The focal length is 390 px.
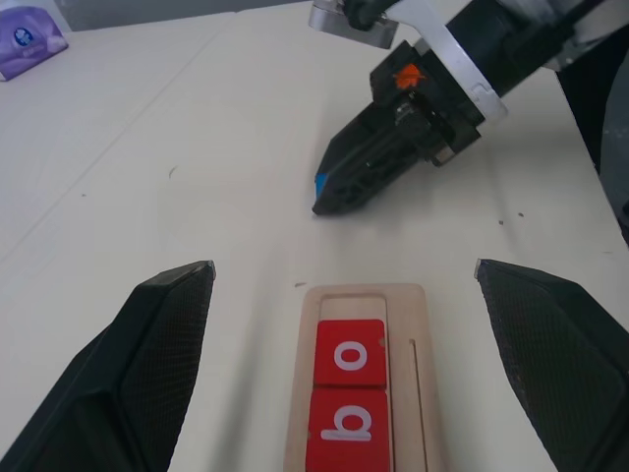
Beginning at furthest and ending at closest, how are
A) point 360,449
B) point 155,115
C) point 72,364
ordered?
point 155,115 → point 360,449 → point 72,364

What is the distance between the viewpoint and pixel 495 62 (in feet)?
0.578

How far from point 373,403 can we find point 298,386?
38 millimetres

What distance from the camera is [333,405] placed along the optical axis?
14.3cm

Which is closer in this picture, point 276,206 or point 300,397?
point 300,397

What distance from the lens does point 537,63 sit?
0.582ft

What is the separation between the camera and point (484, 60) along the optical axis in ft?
0.580

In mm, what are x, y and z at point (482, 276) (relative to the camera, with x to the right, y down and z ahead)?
(44, 10, 101)

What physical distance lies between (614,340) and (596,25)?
168 millimetres

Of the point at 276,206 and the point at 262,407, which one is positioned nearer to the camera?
the point at 262,407

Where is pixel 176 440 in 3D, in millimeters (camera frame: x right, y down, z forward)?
(-27, 40, 76)

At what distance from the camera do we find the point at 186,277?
0.280ft

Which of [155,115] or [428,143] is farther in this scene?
[155,115]

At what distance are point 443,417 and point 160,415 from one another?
124mm

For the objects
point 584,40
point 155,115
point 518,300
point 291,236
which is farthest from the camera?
point 155,115

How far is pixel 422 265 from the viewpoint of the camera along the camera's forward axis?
0.212 m

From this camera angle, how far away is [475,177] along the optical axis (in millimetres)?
252

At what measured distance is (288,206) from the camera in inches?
10.35

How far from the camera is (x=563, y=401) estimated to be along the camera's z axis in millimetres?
70

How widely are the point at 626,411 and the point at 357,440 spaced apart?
0.307ft

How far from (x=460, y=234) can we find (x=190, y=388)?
7.13 inches

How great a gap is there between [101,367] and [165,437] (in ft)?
0.067

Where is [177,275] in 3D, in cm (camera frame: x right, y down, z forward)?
(-3.0, 0.8, 8.4)
